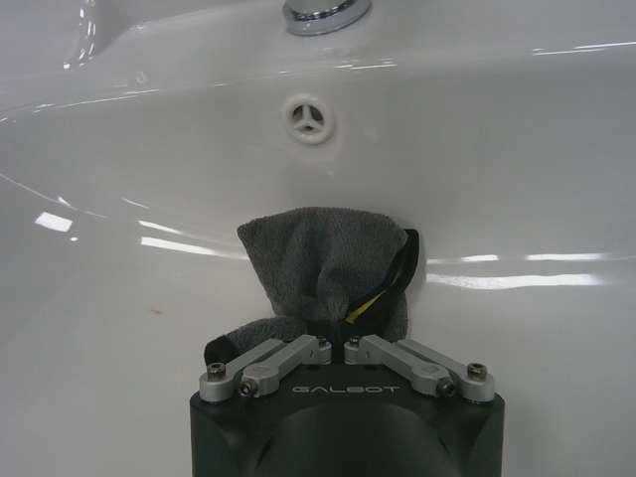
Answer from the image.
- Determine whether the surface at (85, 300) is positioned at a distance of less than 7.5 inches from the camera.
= No.
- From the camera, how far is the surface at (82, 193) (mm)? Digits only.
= 290
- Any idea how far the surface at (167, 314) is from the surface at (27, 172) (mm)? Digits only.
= 150
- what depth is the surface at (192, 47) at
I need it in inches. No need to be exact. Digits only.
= 10
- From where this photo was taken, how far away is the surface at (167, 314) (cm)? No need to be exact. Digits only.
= 28
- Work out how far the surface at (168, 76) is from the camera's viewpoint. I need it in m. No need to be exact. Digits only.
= 0.24
